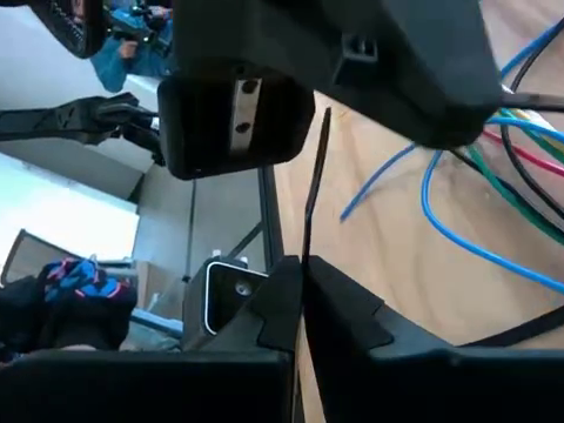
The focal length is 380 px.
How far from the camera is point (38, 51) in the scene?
329.2 cm

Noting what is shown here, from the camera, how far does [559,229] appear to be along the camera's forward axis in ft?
0.379

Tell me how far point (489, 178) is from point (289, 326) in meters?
0.112

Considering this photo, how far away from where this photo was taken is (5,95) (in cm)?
351.1

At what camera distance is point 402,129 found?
0.059m

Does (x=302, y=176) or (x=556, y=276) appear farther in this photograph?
(x=302, y=176)

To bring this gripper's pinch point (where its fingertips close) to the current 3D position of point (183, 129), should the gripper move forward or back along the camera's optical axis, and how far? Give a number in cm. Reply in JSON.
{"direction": "forward", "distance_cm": 3.6}

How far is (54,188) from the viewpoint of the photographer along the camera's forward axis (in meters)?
3.572

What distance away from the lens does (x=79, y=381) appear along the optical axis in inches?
1.30

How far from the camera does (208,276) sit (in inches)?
8.05

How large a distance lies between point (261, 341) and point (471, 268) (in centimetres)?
10.2

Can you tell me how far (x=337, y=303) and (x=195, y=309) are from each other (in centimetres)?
13.5

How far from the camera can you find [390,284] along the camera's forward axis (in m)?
0.161

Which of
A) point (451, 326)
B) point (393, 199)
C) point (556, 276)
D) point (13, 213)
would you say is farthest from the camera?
point (13, 213)

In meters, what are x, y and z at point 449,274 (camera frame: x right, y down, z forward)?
(0.061, 0.023, 0.141)

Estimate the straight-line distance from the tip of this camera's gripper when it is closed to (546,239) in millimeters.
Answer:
74

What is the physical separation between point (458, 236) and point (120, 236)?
12.487 feet

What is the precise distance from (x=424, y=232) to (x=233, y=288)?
0.104 metres

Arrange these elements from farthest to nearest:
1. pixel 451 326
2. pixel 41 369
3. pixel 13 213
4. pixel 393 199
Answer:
pixel 13 213 → pixel 393 199 → pixel 451 326 → pixel 41 369

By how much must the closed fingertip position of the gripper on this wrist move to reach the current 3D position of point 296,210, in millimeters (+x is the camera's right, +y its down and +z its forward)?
(1, -19, 136)

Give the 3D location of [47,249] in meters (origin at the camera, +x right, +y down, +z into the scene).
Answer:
(-1.408, 0.230, 2.246)

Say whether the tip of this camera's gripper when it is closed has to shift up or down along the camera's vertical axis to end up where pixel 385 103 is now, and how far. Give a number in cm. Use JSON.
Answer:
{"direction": "up", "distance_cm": 3.5}

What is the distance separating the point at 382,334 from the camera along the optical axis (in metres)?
0.063

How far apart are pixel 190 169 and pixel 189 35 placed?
0.229ft

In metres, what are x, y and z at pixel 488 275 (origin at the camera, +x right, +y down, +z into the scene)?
(0.069, 0.022, 0.129)

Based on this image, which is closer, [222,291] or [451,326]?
[451,326]

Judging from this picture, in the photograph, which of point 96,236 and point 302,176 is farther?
point 96,236
